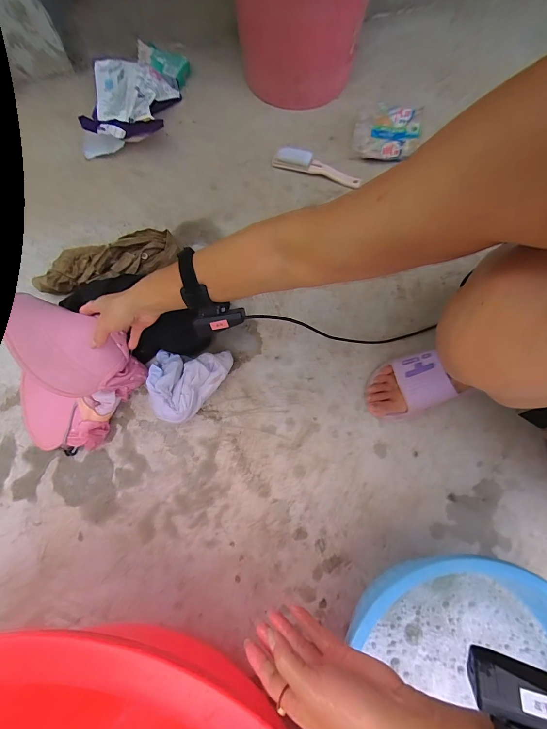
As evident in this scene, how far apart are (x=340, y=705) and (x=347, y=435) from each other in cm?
37.2

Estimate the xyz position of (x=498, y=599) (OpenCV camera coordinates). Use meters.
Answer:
(0.330, 0.344, 0.458)

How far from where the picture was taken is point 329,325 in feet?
2.13

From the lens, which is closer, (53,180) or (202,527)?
(202,527)

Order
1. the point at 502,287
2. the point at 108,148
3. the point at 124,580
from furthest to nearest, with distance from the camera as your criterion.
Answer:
the point at 108,148
the point at 124,580
the point at 502,287

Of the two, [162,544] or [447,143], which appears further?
[162,544]

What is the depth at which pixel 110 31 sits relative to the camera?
0.76 metres

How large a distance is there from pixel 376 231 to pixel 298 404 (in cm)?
41.2

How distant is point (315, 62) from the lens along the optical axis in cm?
80.2

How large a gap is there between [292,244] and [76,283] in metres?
0.52

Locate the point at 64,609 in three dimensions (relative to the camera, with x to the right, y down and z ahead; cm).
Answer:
(-34.5, 40.5, 51.6)

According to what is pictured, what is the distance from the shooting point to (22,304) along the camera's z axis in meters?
0.51

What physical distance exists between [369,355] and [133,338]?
442mm

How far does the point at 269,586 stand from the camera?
0.53 metres

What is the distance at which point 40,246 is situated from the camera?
2.242 ft

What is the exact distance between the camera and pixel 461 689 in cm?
41.9

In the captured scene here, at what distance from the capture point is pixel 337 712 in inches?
9.84

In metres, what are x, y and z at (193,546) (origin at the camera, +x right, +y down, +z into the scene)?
(-0.139, 0.316, 0.542)

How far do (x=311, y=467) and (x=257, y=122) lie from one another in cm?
83.6

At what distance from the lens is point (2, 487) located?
0.56m

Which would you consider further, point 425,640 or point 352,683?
point 425,640

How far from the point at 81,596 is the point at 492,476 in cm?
74.0

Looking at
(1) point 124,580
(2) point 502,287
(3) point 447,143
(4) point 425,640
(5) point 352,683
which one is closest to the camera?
(3) point 447,143
